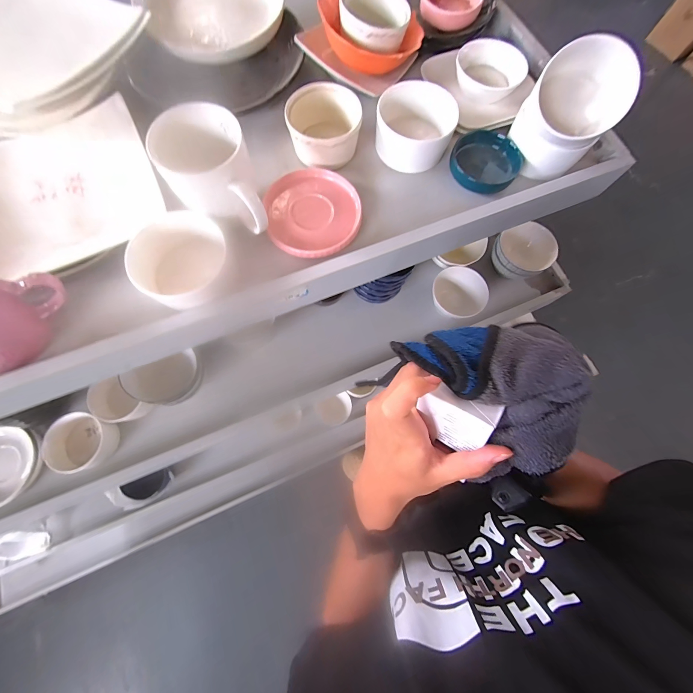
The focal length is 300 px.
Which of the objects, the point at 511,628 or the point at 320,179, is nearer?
the point at 511,628

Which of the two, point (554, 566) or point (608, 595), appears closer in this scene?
point (608, 595)

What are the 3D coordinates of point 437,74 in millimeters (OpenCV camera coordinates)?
(134, -401, 435)

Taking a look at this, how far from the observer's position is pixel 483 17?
1.500ft

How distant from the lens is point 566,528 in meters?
0.288

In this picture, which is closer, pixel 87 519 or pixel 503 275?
pixel 503 275

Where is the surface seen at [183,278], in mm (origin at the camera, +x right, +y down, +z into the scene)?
(-193, -80, 349)

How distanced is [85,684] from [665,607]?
202.4 centimetres

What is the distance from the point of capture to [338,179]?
0.375m

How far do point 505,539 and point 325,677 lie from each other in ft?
0.724

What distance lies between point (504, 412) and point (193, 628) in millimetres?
1816

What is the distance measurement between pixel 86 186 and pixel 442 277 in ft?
1.934

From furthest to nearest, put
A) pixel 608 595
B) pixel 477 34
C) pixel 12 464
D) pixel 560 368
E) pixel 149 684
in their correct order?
pixel 149 684 → pixel 12 464 → pixel 477 34 → pixel 608 595 → pixel 560 368

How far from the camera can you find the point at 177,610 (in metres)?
1.335

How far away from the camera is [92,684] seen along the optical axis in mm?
1210

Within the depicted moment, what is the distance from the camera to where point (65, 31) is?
38.4 cm

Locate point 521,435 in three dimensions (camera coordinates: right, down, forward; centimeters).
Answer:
(11.6, 5.9, 19.7)

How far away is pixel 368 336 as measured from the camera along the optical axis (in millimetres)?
872

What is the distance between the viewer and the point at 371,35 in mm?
384

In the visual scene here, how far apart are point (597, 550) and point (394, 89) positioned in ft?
1.771

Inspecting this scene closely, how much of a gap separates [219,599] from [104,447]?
126.7 centimetres

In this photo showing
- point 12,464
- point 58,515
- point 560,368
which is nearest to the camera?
point 560,368

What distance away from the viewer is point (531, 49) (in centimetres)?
44.8
